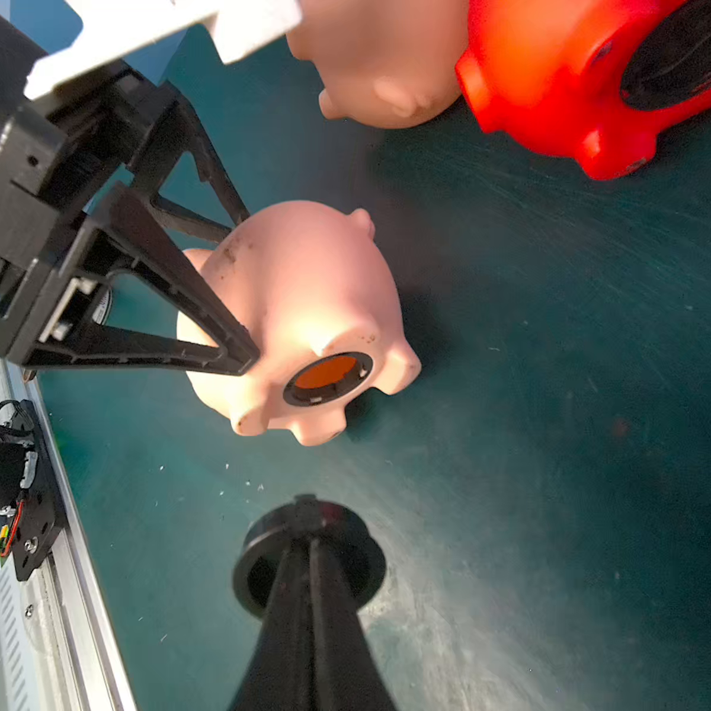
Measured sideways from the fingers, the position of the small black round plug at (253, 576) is 0.01 meters left.
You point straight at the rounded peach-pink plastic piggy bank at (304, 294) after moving 0.00 meters right and 0.03 meters up.
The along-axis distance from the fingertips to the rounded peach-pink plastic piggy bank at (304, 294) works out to 0.10 meters.
